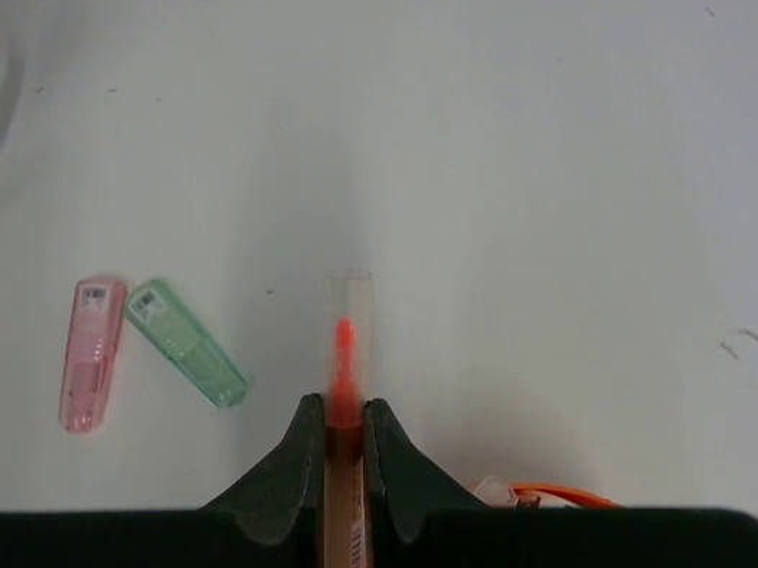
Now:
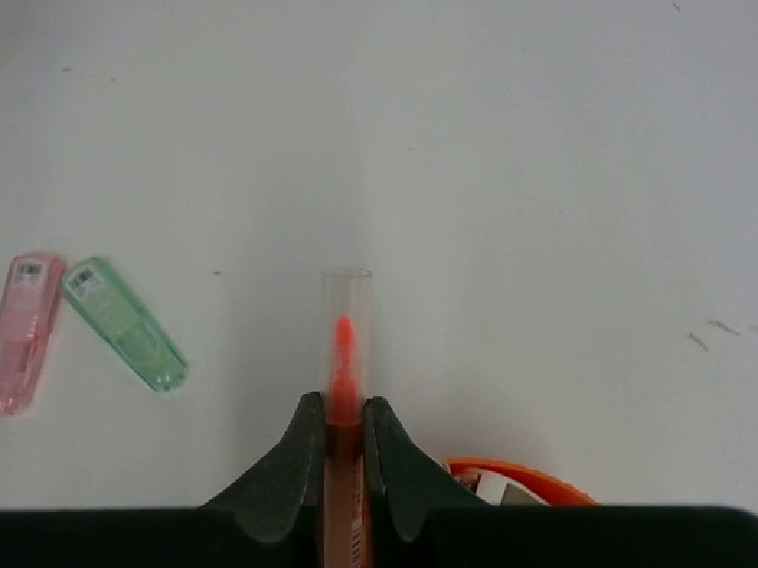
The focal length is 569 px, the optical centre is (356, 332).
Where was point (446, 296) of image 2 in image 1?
[488, 310]
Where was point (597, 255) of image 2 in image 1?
[632, 268]
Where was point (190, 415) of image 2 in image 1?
[252, 430]
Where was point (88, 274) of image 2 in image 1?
[150, 297]
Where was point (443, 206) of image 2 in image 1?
[483, 222]
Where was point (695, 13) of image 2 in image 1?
[728, 17]
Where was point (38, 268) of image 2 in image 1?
[102, 292]
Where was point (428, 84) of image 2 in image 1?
[465, 97]
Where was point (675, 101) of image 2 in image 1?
[707, 109]
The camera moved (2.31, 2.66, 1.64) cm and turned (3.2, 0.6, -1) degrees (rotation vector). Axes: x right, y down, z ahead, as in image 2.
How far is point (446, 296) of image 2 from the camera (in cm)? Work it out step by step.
Same point in image 1: (488, 310)
Lens distortion: small
With the camera's turn undone = (488, 310) rotated by (-3.2, -0.6, 1) degrees = (482, 344)
Shift in y = 344 - 296 = 48 px
Pixels from centre = 344 - 332 = 12 px
Depth = (focal length * move down - pixels from centre * move ahead) / shift = (569 * 2.66 - 12 * 1.64) / 48 = (1513.54 - 19.68) / 48 = 1493.86 / 48 = 31.1 cm
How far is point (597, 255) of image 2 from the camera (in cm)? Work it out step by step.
Same point in image 1: (632, 268)
Lens distortion: small
With the camera's turn undone = (632, 268) rotated by (-3.2, -0.6, 1) degrees = (624, 305)
Shift in y = 305 - 255 = 50 px
Pixels from centre = 305 - 332 = -27 px
Depth = (focal length * move down - pixels from centre * move ahead) / shift = (569 * 2.66 - (-27) * 1.64) / 50 = (1513.54 - (-44.28)) / 50 = 1557.82 / 50 = 31.2 cm
